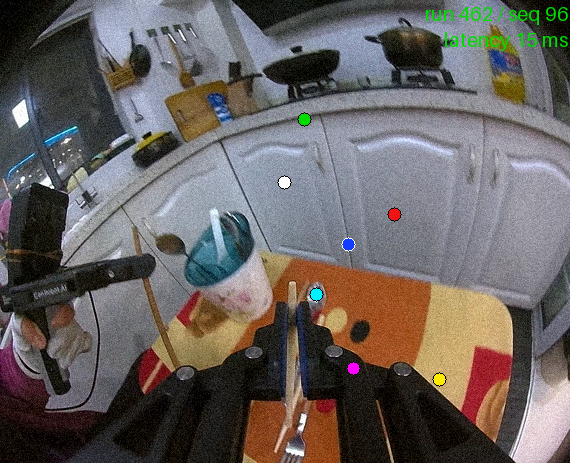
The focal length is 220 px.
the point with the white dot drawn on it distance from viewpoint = 77.9 centimeters
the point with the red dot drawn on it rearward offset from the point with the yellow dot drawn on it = 43.3 centimeters
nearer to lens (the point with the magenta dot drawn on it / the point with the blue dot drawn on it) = The point with the magenta dot drawn on it
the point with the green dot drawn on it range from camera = 55.1 centimeters
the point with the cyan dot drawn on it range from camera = 33.4 centimeters
